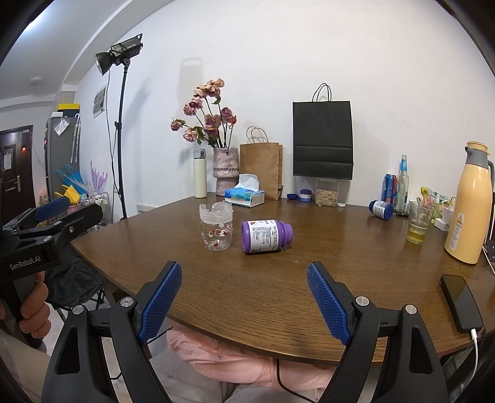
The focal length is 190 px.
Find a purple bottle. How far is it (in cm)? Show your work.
Pixel: (265, 235)
Opposite edges: (241, 237), (292, 233)
Size in pixels = √((292 − 241)² + (237 − 233)²) = 51 px
Physical size ≈ 10.4 cm
Distance from the camera = focal length × physical size ÷ size in pixels = 190 × 10.4 ÷ 51 = 38.7 cm
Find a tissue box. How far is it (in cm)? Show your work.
Pixel: (241, 196)
Opposite edges: (224, 194), (264, 199)
Size in pixels = √((264 − 224)² + (199 − 194)²) = 40 px
Physical size ≈ 16.3 cm
Distance from the camera = focal length × physical size ÷ size in pixels = 190 × 16.3 ÷ 40 = 77.4 cm
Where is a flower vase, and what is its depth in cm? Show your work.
Pixel: (225, 158)
Opposite edges: (213, 172), (238, 172)
Size in pixels = 238 − 213 = 25 px
Physical size ≈ 12.6 cm
Distance from the camera = focal length × physical size ÷ size in pixels = 190 × 12.6 ÷ 25 = 95.8 cm
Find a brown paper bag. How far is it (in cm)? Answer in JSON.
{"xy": [260, 158], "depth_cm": 87.1}
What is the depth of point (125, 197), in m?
1.481
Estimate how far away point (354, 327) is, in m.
0.060
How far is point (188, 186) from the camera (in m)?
1.156
